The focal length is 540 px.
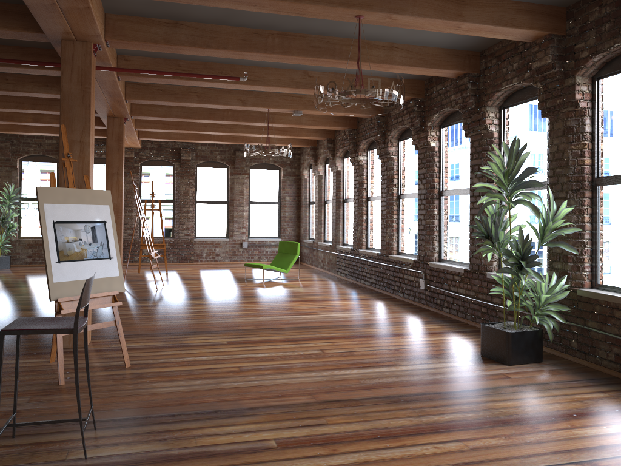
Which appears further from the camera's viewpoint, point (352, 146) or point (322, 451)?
point (352, 146)

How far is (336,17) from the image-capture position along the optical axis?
4803 millimetres

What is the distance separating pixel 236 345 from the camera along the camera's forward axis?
5.55 m

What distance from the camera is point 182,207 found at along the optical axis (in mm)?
14643

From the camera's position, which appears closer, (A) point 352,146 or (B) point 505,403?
(B) point 505,403

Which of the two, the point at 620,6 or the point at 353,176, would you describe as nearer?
the point at 620,6

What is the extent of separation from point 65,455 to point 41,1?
3494 mm

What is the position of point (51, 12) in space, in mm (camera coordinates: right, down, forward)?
(-2238, -1693, 4649)

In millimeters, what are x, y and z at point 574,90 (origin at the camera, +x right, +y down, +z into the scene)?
(2498, -1116, 5080)

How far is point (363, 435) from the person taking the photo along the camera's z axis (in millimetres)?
3306

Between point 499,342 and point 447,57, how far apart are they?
3419 mm

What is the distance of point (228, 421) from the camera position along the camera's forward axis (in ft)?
11.5

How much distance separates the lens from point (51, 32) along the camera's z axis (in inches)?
203

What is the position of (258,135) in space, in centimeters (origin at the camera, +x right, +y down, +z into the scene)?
(-114, -161, 1186)

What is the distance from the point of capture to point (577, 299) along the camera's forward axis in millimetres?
5056

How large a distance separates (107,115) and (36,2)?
523cm

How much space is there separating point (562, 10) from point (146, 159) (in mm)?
11460

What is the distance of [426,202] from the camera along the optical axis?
8027 mm

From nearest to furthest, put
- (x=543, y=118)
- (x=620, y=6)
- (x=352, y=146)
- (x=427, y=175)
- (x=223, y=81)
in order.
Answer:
1. (x=620, y=6)
2. (x=543, y=118)
3. (x=223, y=81)
4. (x=427, y=175)
5. (x=352, y=146)

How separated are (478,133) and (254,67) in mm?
3104

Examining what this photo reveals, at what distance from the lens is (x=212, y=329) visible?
630 centimetres

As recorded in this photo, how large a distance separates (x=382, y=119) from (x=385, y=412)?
21.3ft

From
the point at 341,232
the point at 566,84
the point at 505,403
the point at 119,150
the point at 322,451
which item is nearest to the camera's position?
the point at 322,451
